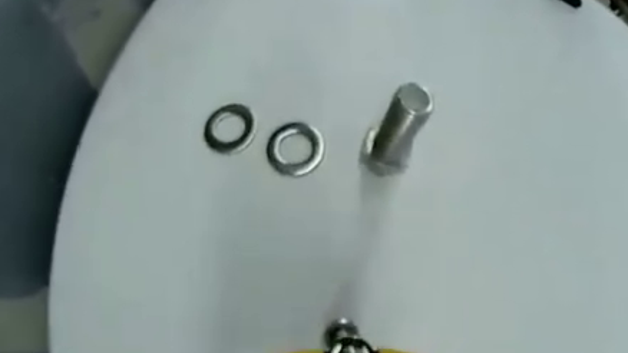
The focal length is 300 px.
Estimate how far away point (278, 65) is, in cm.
19.5
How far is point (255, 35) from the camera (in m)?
0.20
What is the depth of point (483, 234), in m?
0.19
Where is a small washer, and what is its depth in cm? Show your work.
Position in the image: (294, 168)
Edges: (267, 149), (323, 149)
Size in pixels = 323 - 267 = 56 px
Real size ~ 3.5 cm
Depth = focal length * real size / size in pixels = 300 * 3.5 / 56 = 18.8 cm
